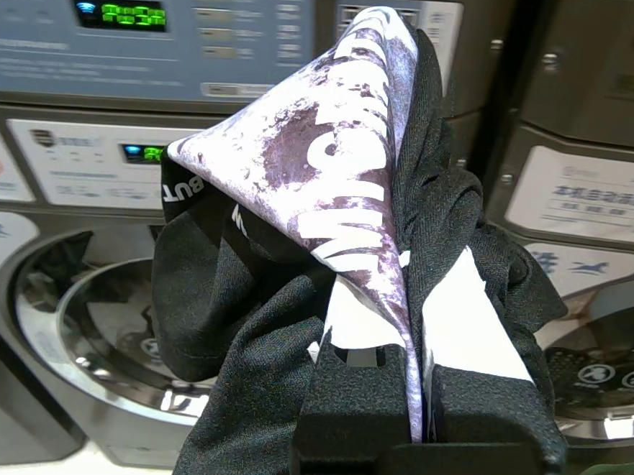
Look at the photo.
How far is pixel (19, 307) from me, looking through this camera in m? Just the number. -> 0.700
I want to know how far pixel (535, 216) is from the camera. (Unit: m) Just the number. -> 0.503
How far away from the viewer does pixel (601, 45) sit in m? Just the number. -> 0.368
